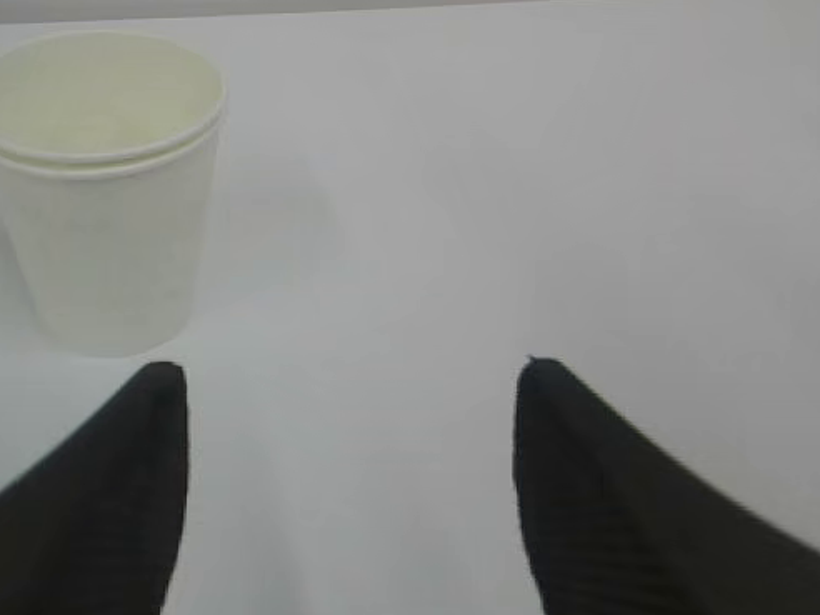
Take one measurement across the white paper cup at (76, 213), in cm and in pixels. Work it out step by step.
Actual size ≈ 9.8 cm
Edges: (57, 338), (106, 32)
Size in pixels = √((106 − 57)² + (338 − 32)²) = 310 px
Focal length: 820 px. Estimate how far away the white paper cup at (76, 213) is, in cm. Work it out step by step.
Distance from the camera = focal length × actual size / size in pixels = 820 × 9.8 / 310 = 25.9 cm
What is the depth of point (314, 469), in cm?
23.6
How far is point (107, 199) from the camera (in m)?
0.217
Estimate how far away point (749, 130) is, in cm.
41.0
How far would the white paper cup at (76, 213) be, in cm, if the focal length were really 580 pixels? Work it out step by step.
Distance from the camera = focal length × actual size / size in pixels = 580 × 9.8 / 310 = 18.3 cm
